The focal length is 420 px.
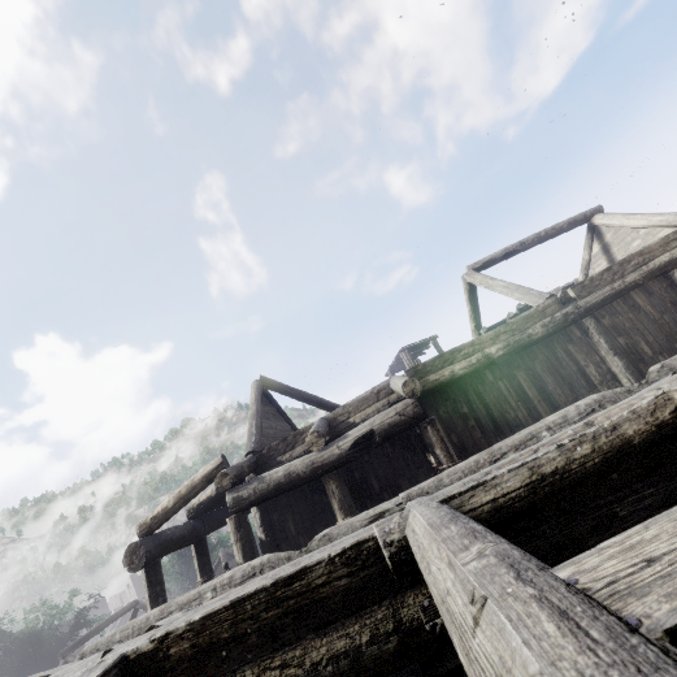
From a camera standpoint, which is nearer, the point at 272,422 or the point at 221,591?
the point at 221,591

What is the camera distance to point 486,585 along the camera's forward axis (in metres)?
1.08

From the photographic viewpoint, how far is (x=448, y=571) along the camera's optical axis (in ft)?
4.63

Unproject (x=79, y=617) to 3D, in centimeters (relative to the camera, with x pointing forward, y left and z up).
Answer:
(3209, 2163, -2343)

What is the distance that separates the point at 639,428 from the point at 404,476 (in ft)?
26.2

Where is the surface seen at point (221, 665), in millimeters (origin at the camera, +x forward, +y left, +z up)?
(2661, 804, -2252)

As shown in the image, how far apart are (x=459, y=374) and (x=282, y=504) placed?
5.64m

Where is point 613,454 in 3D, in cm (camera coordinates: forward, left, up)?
(273, -177, -76)

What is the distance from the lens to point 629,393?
4919 mm

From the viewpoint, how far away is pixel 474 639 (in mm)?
988

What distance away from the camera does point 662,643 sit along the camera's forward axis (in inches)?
26.6

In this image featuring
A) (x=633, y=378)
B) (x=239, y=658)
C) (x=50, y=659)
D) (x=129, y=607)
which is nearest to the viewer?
(x=239, y=658)

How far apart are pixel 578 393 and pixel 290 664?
979cm

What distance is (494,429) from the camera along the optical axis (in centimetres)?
1026

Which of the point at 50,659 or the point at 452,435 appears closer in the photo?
the point at 452,435

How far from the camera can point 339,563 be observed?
9.03 feet

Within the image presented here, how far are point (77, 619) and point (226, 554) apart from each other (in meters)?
13.3

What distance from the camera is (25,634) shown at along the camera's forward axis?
29837mm

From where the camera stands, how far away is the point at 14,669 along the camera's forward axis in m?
28.6

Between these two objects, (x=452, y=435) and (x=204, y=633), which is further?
(x=452, y=435)

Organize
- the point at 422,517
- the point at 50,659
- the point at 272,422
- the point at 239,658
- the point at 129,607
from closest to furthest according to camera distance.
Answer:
the point at 422,517, the point at 239,658, the point at 272,422, the point at 129,607, the point at 50,659

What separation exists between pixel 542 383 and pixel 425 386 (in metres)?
2.80

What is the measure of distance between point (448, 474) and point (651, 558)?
4.12m
